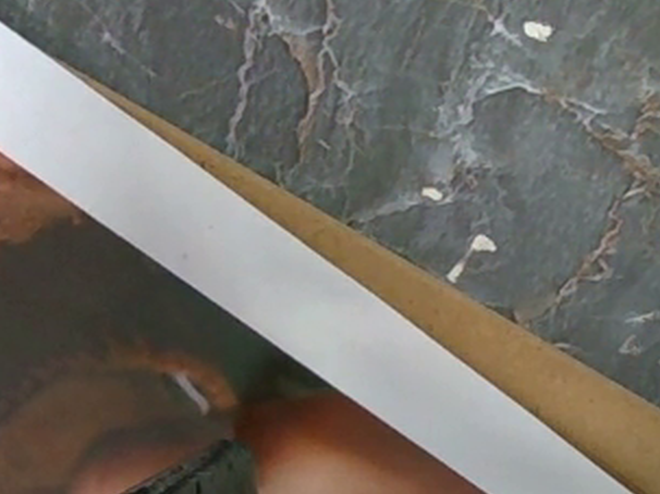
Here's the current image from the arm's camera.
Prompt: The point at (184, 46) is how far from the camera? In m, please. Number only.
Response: 0.14

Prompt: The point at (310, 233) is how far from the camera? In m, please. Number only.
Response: 0.14

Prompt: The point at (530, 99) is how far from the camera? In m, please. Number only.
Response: 0.13

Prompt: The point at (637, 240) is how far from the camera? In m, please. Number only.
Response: 0.13

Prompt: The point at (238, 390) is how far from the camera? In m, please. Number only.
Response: 0.15

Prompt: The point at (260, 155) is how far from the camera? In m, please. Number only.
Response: 0.14

